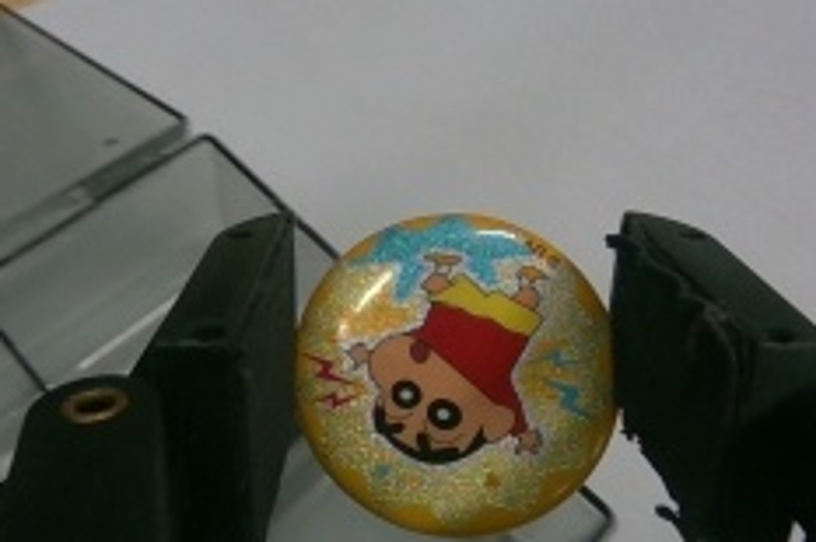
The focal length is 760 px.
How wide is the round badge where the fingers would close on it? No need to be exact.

4cm

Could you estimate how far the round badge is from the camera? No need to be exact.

9cm

